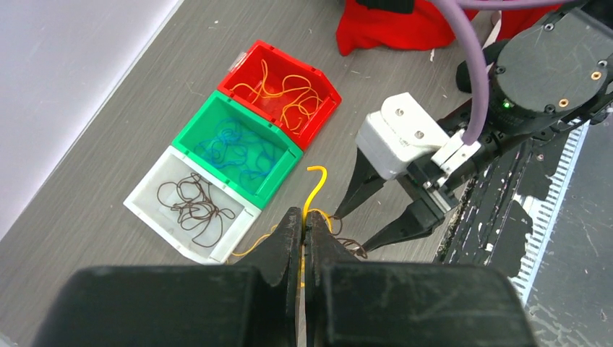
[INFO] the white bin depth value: 47.7 cm
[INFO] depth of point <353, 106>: 58.4 cm
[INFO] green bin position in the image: <278, 176>
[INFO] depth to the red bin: 54.1 cm
